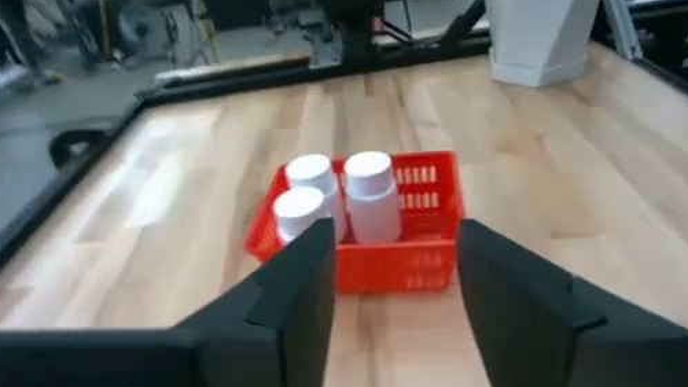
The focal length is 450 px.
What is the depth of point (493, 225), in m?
0.34
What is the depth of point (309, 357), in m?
0.07
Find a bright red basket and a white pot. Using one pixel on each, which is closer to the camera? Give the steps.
Bright red basket: pixel (409, 265), depth: about 28.7 cm
White pot: pixel (540, 6), depth: about 49.0 cm
Depths: 28.7 < 49.0
Closer to the camera: bright red basket
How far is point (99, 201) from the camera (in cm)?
46.1
